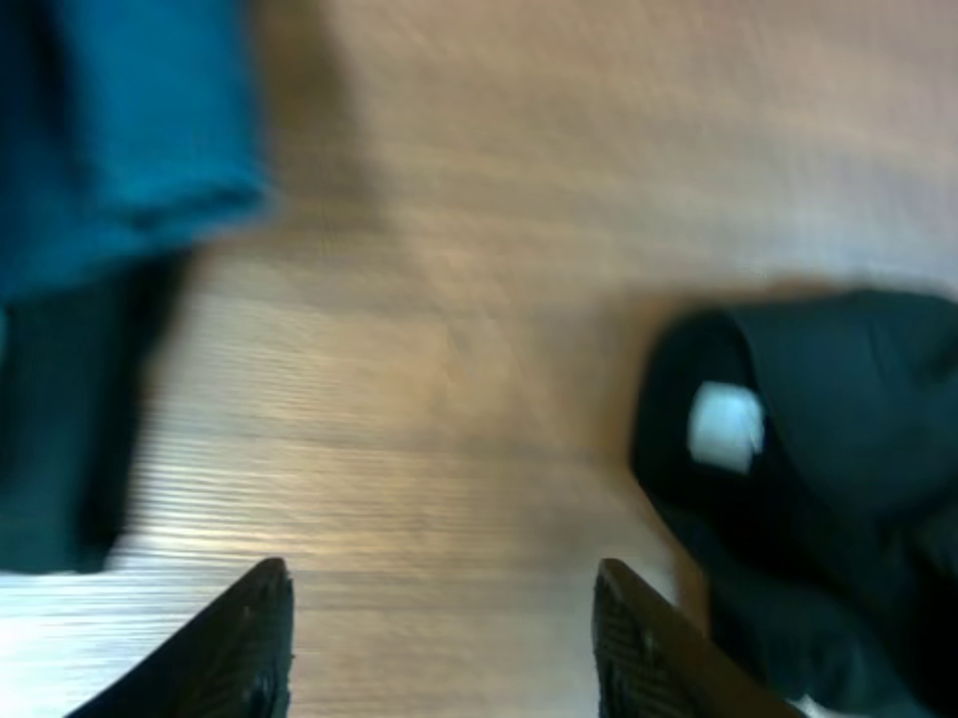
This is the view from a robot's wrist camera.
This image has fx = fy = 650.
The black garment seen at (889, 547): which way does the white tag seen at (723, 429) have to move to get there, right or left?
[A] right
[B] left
A
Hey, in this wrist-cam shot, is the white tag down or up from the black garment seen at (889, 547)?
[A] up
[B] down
A
